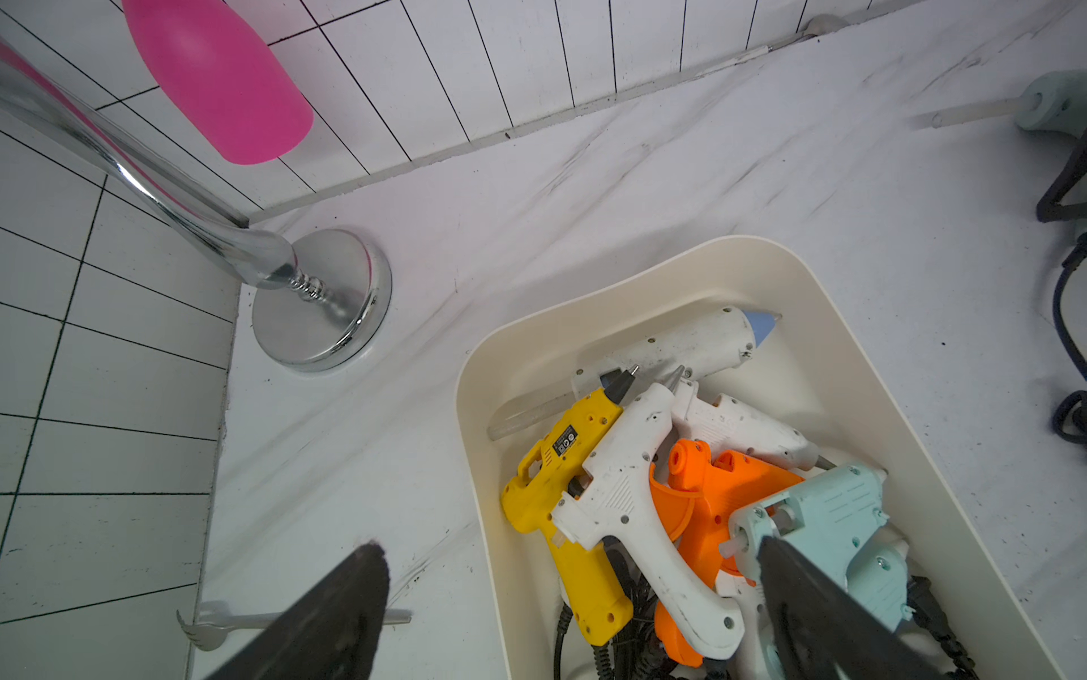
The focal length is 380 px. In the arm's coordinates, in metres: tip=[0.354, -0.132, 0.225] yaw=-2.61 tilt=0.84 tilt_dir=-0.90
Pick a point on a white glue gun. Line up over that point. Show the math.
White glue gun: pixel (613, 508)
Going straight down, the gripper lands at: (594, 523)
Error right in the picture ≈ 0.010 m
Error up in the picture ≈ 0.008 m
Picture right, in the arm's axes = (cos(yaw), sin(yaw)) = (cos(-2.61), sin(-2.61)) = (-0.862, -0.507)
Picture up, in the arm's axes = (-sin(yaw), cos(yaw)) = (0.507, -0.862)
Move = error right * picture right + error up * picture up = 0.010 * (-0.862, -0.507) + 0.008 * (0.507, -0.862) = (-0.005, -0.012) m
New position = tip + move = (0.354, -0.132) + (-0.005, -0.012) = (0.349, -0.144) m
Distance to move = sqrt((-0.005)^2 + (-0.012)^2) = 0.013 m
Lined up before moving (within 0.02 m)? 0.013 < 0.02, so yes
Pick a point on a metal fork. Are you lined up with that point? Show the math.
Metal fork: pixel (205, 633)
Going straight down, the gripper lands at: (594, 523)
Error right in the picture ≈ -0.329 m
Error up in the picture ≈ -0.084 m
Picture right, in the arm's axes = (cos(yaw), sin(yaw)) = (cos(-2.61), sin(-2.61)) = (-0.862, -0.507)
Picture up, in the arm's axes = (-sin(yaw), cos(yaw)) = (0.507, -0.862)
Move = error right * picture right + error up * picture up = -0.329 * (-0.862, -0.507) + (-0.084) * (0.507, -0.862) = (0.241, 0.239) m
New position = tip + move = (0.354, -0.132) + (0.241, 0.239) = (0.595, 0.107) m
Distance to move = sqrt(0.241^2 + 0.239^2) = 0.339 m
Lined up (within 0.02 m)? 0.339 >= 0.02, so no
